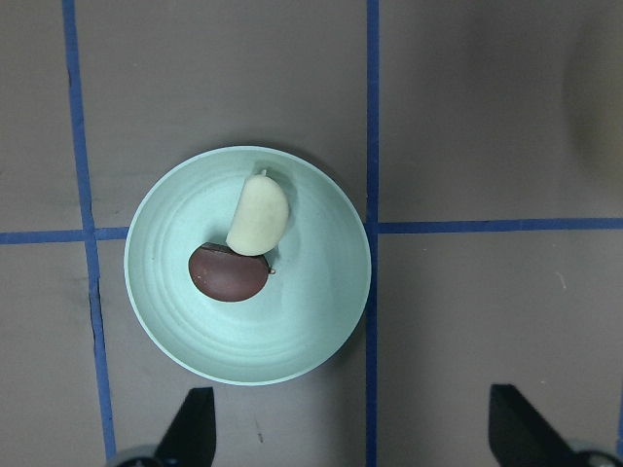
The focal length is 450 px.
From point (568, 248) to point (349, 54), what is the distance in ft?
0.83

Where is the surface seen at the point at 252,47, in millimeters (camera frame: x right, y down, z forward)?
(-51, -149, 362)

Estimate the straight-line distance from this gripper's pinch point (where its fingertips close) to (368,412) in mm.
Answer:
281

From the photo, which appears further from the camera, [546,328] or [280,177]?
[546,328]

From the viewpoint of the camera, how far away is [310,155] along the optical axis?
378mm

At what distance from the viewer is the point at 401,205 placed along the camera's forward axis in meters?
0.39

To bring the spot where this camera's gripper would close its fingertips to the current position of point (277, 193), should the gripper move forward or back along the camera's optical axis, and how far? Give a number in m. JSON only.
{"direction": "forward", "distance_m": 0.189}

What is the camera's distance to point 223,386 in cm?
40.9

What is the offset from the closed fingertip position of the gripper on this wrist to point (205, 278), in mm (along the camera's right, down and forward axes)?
(-97, -23, 188)

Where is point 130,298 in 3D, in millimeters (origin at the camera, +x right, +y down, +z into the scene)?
(-149, 53, 363)

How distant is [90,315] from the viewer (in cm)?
39.6

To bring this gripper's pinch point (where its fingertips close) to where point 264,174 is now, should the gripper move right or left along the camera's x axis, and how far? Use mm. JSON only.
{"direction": "left", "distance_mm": 53}

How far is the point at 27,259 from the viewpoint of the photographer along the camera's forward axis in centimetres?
38.5

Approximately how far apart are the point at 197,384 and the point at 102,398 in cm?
8.7

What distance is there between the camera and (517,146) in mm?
381

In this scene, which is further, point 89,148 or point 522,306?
point 522,306

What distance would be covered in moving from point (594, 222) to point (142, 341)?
412 mm

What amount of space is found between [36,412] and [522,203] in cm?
47.2

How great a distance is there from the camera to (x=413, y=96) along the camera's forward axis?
372 millimetres

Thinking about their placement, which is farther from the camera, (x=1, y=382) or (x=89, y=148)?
(x=1, y=382)

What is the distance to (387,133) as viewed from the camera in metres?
0.38

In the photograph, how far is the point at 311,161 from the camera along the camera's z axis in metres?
0.38

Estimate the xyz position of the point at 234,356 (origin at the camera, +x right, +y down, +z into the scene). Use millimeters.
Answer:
(-71, 107, 390)

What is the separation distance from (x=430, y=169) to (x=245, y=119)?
0.16m

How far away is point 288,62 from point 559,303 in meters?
0.32
